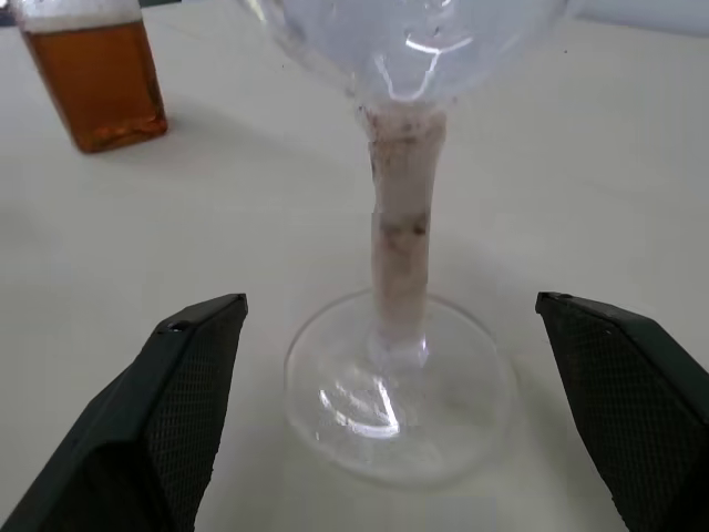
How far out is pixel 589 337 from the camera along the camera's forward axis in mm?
81

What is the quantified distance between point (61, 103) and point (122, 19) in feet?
0.183

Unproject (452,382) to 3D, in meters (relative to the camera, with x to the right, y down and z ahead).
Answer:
(0.029, 0.033, 0.124)

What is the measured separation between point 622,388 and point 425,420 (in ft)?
0.182

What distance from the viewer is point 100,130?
24.9 cm

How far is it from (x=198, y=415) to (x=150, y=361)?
12 millimetres

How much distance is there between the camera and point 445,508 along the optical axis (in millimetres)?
99

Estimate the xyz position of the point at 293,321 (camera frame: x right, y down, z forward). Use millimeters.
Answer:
(-18, 19, 142)

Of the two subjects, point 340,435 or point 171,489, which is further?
point 340,435

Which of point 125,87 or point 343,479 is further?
point 125,87

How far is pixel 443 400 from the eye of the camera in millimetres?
120

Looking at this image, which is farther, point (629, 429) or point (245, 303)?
point (245, 303)

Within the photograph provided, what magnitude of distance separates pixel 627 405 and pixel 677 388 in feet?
0.035

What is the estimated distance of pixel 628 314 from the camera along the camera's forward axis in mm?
77

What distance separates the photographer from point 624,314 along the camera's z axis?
78mm

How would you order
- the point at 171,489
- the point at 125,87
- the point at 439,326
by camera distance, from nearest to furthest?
the point at 171,489 < the point at 439,326 < the point at 125,87

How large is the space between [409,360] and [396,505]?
41mm

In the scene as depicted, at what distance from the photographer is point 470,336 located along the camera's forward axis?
133mm

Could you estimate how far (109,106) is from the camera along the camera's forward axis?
24.5cm

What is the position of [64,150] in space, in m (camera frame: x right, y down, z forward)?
(-0.170, -0.068, 0.258)

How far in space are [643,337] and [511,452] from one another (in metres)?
0.052

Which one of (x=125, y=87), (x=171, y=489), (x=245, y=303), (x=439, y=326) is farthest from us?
(x=125, y=87)

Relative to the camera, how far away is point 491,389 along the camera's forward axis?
12.1 centimetres
